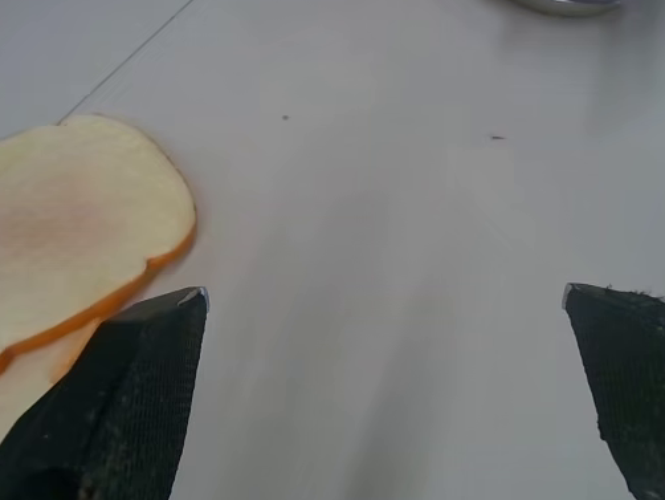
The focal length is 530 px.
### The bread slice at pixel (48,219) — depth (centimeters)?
Approximately 24.6 centimeters

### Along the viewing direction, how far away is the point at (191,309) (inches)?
Approximately 3.6 inches

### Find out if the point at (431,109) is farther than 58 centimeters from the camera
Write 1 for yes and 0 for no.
0

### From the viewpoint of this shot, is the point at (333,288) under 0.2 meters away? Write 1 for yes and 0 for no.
0

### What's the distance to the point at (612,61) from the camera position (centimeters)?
Approximately 33.8 centimeters

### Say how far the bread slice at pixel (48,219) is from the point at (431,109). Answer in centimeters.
Approximately 21.1 centimeters

